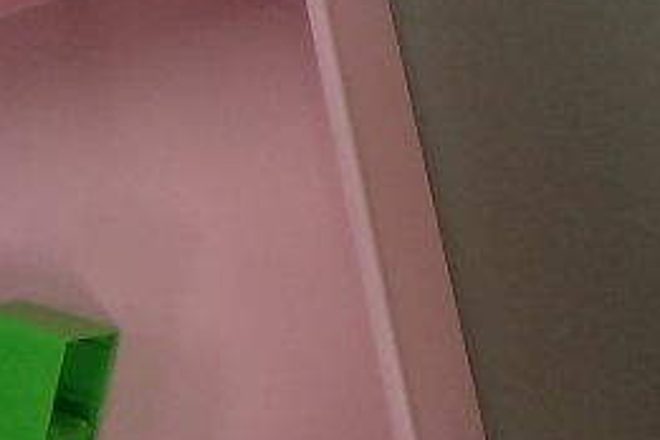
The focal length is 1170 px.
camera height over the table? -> 33.6 cm
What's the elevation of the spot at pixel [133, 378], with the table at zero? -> 0.0 cm
